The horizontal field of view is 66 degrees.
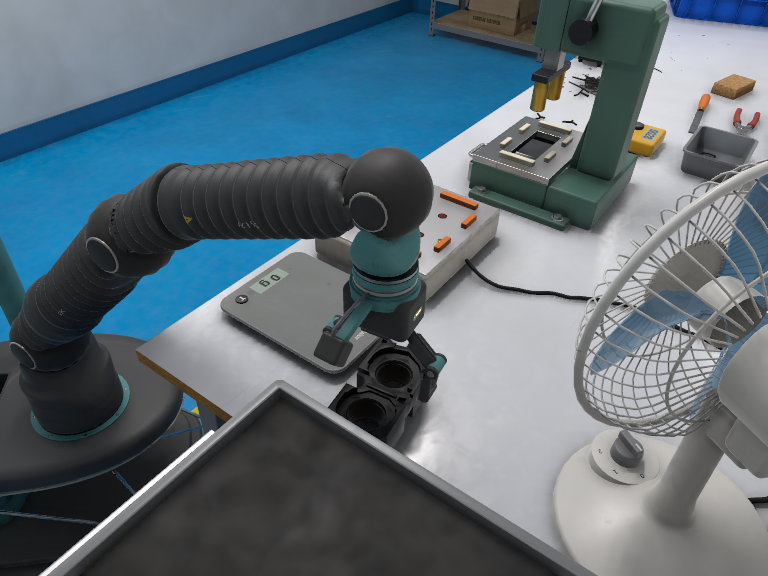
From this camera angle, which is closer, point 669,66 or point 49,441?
point 49,441

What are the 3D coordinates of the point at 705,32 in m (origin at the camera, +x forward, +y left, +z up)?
(2.006, -1.082, 0.860)

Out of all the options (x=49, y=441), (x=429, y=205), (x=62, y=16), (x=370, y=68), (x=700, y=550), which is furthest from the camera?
(x=370, y=68)

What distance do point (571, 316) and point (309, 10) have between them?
3.672 m

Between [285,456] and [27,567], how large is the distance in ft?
3.394

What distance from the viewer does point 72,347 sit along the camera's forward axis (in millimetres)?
1002

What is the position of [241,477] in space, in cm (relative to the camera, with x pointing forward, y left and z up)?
(41.6, 9.9, -13.2)

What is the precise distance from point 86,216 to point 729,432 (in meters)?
2.449

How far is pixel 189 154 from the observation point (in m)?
2.829

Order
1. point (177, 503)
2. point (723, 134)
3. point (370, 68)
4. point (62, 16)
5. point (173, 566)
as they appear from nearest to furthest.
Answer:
point (173, 566) → point (177, 503) → point (723, 134) → point (62, 16) → point (370, 68)

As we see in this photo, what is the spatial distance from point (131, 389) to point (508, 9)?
376.6 cm

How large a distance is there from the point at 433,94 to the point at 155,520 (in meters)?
3.405

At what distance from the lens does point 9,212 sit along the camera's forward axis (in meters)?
2.395

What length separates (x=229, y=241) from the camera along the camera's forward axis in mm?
2289

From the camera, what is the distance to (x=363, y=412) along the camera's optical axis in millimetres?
686

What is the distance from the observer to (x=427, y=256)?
0.870 metres

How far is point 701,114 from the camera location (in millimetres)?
1434

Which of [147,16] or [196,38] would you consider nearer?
[147,16]

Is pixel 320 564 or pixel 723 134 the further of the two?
pixel 723 134

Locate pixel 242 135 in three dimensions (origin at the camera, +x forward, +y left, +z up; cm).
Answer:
(300.5, 71.3, 76.8)

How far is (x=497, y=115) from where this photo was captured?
4.636ft

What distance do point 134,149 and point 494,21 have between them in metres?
2.621

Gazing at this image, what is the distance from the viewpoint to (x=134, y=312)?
77.19 inches
